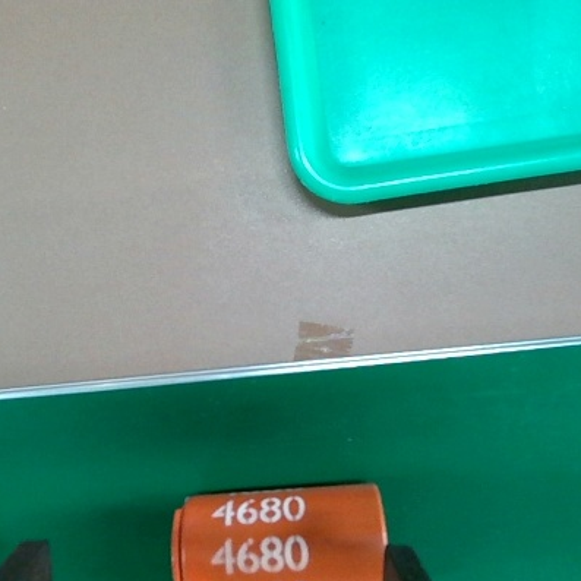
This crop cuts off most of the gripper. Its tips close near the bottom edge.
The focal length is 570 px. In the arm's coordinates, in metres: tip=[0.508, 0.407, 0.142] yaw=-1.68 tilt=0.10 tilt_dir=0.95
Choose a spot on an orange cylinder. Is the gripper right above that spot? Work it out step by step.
Orange cylinder: pixel (280, 548)
Going straight down, the gripper lands at: (247, 487)
Offset right in the image ≈ 0.014 m
Offset up in the image ≈ -0.017 m
Image right, in the arm's axes = (cos(yaw), sin(yaw)) = (cos(-1.68), sin(-1.68)) = (-0.109, -0.994)
Image up, in the arm's axes = (-sin(yaw), cos(yaw)) = (0.994, -0.109)
Move = offset right · image right + offset up · image up = 0.014 · (-0.109, -0.994) + (-0.017) · (0.994, -0.109) = (-0.018, -0.012) m
New position = tip + move = (0.508, 0.407) + (-0.018, -0.012) = (0.490, 0.395) m
Distance to move = √((-0.018)² + (-0.012)²) = 0.022 m
Lined up (within 0.02 m)? 0.022 ≥ 0.02, so no
